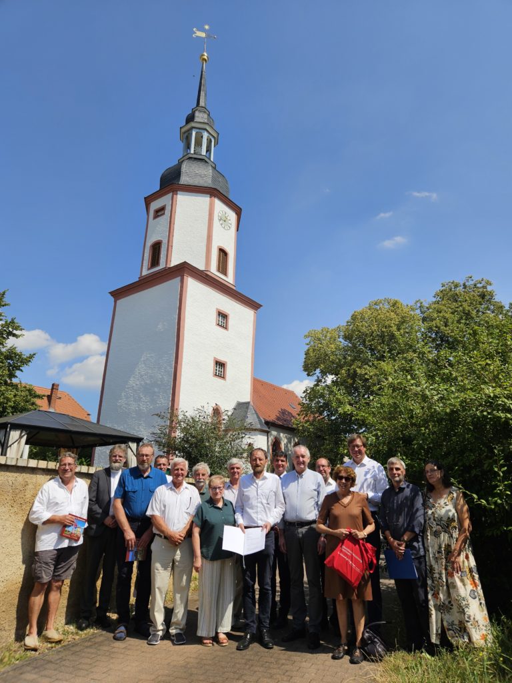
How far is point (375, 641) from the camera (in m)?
4.465
